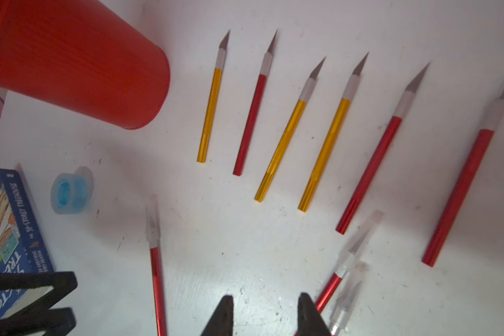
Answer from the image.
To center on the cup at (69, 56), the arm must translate left.
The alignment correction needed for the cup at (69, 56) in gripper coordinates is 6.4 in left and 3.5 in up.
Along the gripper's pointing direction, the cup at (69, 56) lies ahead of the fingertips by 5.5 in.
